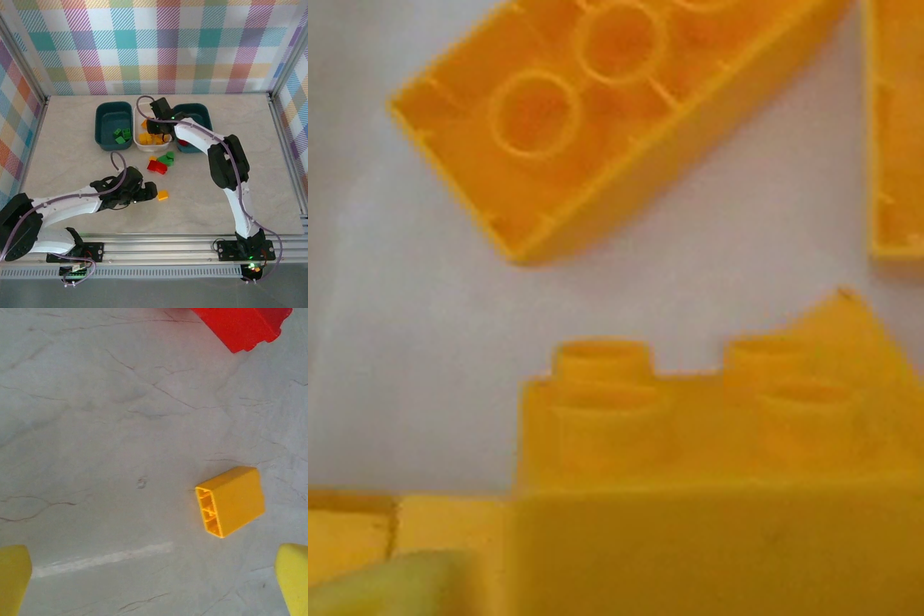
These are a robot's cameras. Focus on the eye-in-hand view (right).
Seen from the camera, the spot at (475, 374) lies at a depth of 18.0 cm.
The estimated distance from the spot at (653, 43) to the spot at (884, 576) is 9.8 cm.
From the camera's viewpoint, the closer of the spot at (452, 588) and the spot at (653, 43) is the spot at (452, 588).
